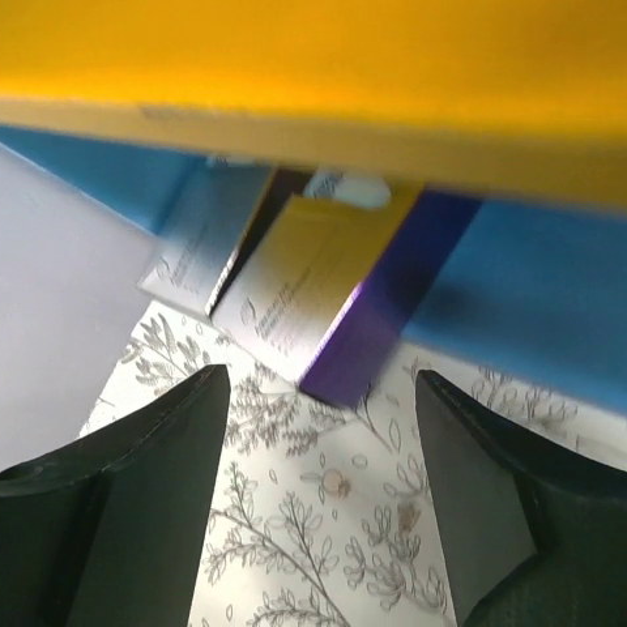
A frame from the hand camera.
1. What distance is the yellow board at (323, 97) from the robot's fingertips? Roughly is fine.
Approx. 0.10 metres
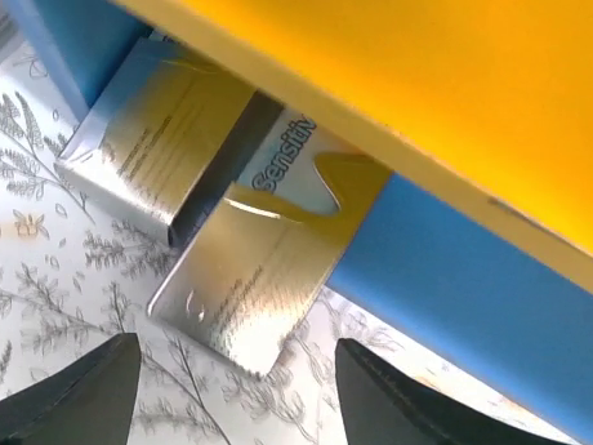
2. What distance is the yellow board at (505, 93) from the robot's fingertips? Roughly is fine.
Approx. 0.09 metres
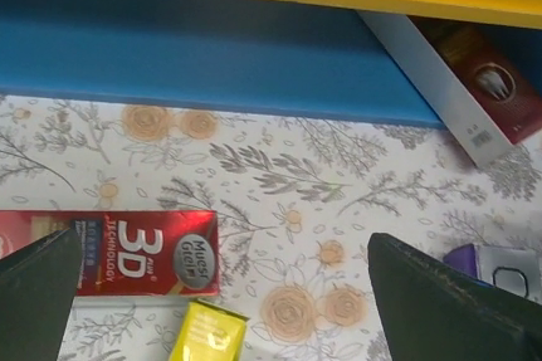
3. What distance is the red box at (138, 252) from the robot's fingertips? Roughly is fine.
Approx. 0.17 metres
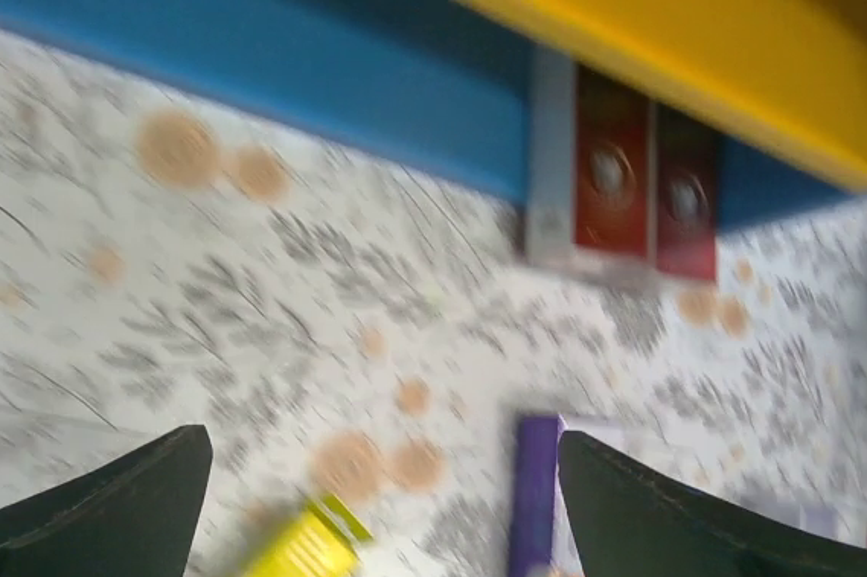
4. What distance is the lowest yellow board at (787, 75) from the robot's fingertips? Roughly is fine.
Approx. 0.26 metres
